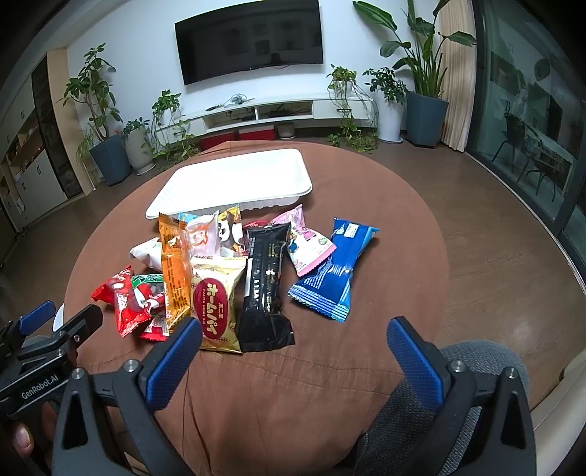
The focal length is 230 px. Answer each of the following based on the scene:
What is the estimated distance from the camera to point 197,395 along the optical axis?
0.488ft

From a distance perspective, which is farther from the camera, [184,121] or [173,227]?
[184,121]

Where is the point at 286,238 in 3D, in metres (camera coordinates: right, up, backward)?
(-0.008, 0.016, -0.241)

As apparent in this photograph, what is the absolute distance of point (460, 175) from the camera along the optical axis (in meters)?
1.403

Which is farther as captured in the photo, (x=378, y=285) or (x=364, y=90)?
(x=364, y=90)

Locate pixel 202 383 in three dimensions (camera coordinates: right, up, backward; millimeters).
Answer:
(-78, -112, -157)

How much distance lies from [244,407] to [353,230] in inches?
8.02

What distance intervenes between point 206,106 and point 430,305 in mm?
2267

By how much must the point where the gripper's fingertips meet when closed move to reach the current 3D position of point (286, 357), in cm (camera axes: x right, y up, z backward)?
(-0.7, -5.1, -4.4)

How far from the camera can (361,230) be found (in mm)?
237

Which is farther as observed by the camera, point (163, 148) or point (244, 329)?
point (163, 148)

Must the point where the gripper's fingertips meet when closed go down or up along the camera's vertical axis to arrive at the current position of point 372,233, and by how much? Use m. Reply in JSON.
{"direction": "up", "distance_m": 0.059}

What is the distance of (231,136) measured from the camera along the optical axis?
1.781 meters

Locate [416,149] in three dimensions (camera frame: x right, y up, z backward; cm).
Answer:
(117.2, 99.0, -174.9)

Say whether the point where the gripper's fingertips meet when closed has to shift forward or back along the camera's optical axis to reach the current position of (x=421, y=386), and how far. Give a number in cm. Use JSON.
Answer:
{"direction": "back", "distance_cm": 6.6}

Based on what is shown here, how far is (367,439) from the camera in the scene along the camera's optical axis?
0.384 feet

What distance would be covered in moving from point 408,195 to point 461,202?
125.4cm

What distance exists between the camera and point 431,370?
0.198ft

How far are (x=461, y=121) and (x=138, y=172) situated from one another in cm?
327.8

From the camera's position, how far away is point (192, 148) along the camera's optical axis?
5.658 feet

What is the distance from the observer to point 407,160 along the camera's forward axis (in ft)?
5.067

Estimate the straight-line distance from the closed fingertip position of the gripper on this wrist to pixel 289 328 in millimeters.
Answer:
60

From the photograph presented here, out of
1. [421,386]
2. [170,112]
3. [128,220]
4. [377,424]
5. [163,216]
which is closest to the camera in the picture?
[421,386]

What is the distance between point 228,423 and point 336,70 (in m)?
2.087

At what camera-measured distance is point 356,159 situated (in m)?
0.437

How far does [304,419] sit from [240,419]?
0.163 ft

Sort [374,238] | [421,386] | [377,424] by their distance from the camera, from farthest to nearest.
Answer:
[374,238] > [377,424] > [421,386]
